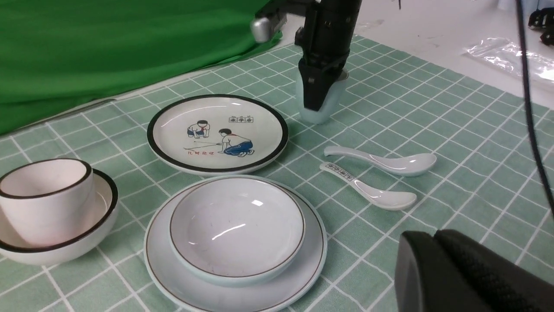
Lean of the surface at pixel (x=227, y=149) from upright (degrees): 89 deg
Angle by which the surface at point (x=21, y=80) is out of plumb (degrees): 16 deg
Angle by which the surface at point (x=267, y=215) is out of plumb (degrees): 36 deg
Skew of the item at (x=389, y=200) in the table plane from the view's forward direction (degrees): 49 deg
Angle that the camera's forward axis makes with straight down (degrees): 52 deg
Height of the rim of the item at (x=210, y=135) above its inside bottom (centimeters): 1.8 centimetres
